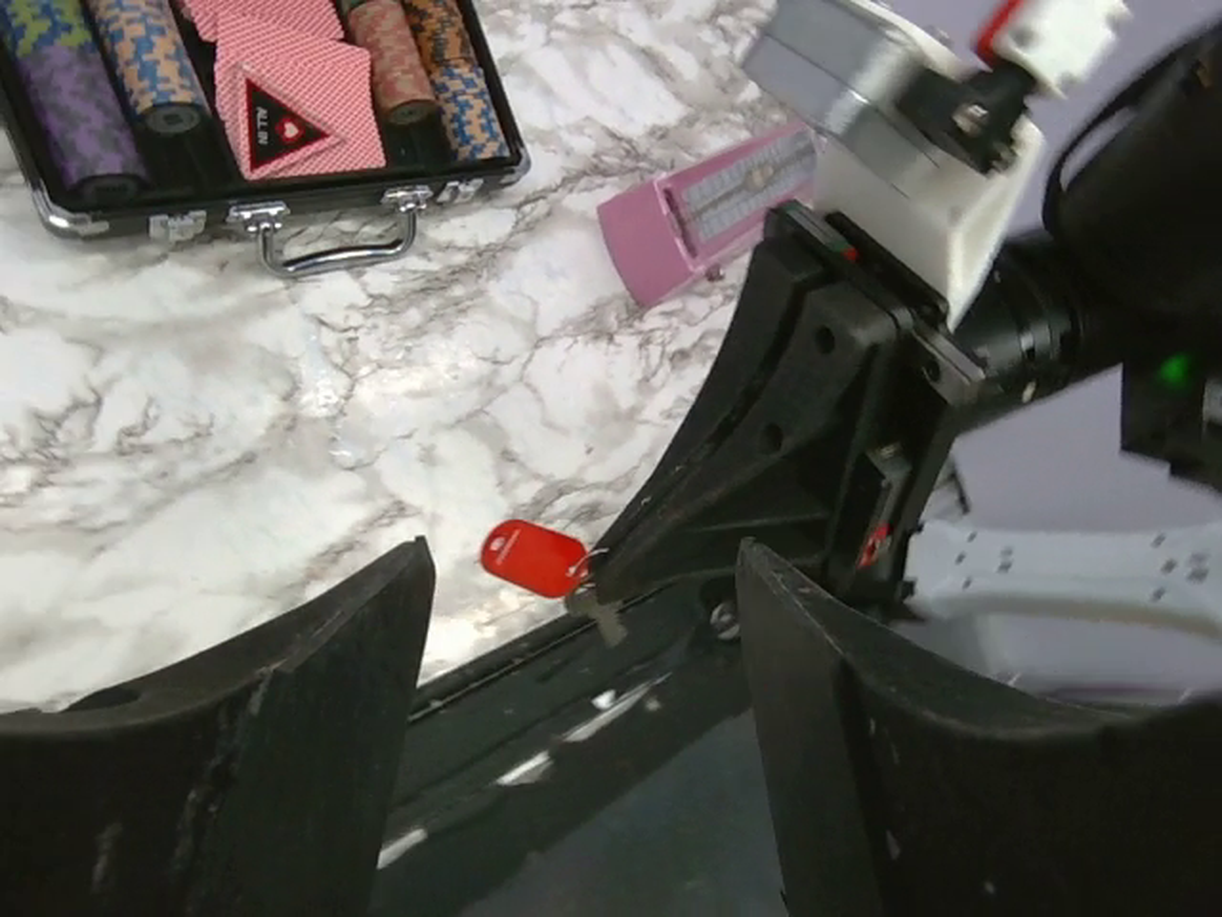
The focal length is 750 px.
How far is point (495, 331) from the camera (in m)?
0.550
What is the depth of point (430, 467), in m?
0.508
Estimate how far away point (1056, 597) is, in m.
0.477
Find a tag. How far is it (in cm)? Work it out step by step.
Position in the image: (527, 554)
Edges: (522, 588), (547, 530)
Size in pixels = √((547 − 522)² + (588 − 530)²) = 63 px
True size ≈ 2.1 cm
Distance = focal length × true size ÷ size in pixels = 750 × 2.1 ÷ 63 = 25.0 cm
